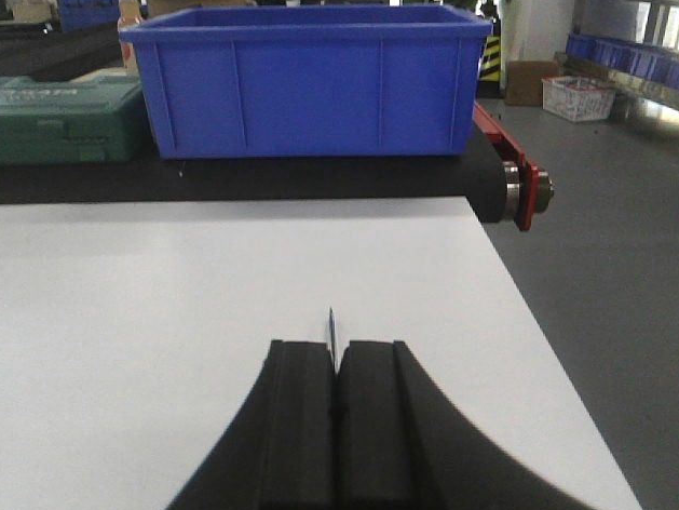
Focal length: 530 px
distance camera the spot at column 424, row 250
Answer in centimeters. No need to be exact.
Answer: Depth: 61 centimeters.
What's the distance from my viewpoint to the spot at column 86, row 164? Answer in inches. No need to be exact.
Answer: Maybe 30 inches.
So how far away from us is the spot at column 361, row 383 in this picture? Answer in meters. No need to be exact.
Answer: About 0.10 meters.
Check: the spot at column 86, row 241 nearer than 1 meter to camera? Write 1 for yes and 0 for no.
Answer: 1
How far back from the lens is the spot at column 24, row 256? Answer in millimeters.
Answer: Roughly 613 millimeters from the viewpoint.
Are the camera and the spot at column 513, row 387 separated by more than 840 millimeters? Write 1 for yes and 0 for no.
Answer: 0
